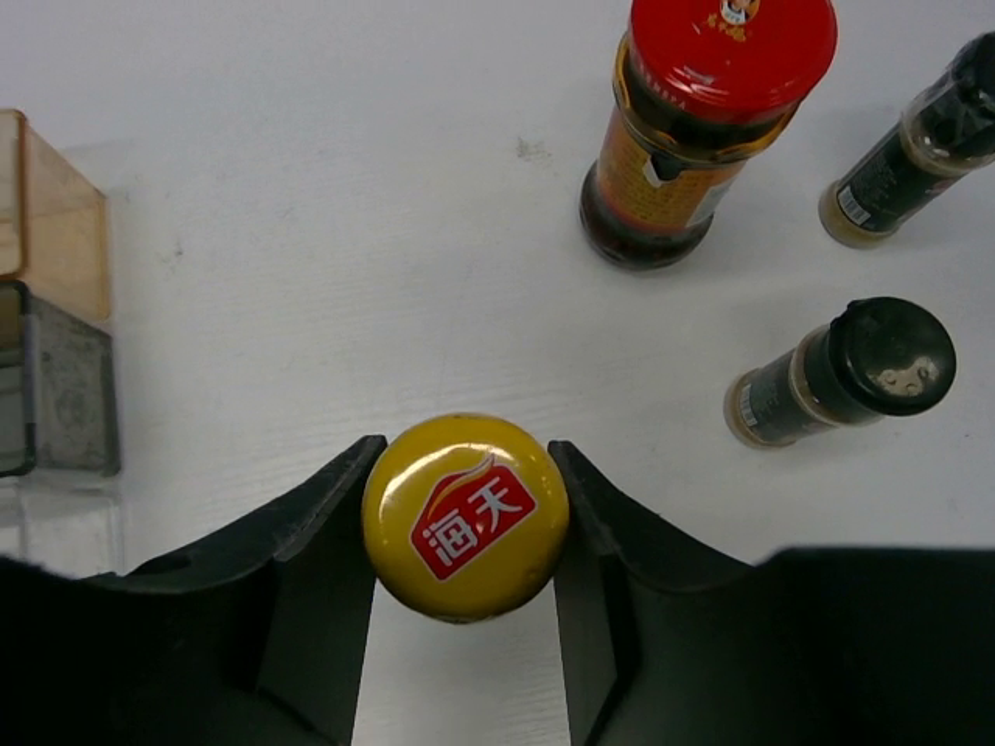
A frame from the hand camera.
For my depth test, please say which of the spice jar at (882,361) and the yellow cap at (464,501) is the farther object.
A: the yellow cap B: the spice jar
B
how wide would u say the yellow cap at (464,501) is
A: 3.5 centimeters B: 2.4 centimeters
A
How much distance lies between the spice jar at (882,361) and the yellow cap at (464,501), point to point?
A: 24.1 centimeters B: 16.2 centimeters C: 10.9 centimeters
B
